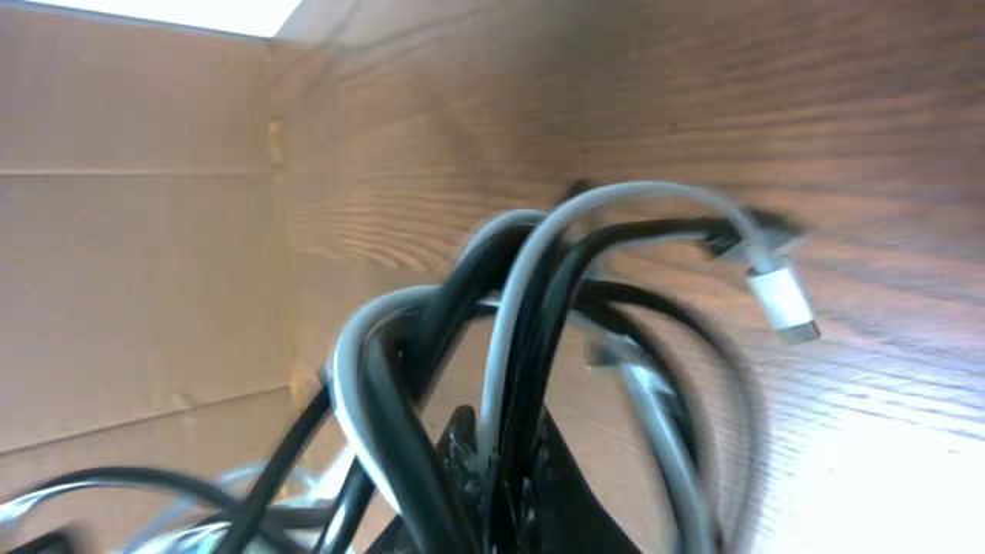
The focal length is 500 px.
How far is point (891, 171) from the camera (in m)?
0.17
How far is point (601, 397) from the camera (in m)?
0.30
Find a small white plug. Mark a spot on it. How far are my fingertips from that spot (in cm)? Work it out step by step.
Where the fingertips would meet: pixel (486, 458), depth ≈ 9.5 cm
Small white plug: pixel (774, 285), depth ≈ 21.0 cm
Ahead = object depth - fingertip depth = 21.0 - 9.5 = 11.5 cm
Right of the fingertips ≈ 12.1 cm
Down from the fingertips ≈ -3.0 cm
Distance = √(ahead² + right² + down²) = √(11.5² + 12.1² + (-3.0)²) = 17.0 cm
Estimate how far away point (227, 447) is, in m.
0.86
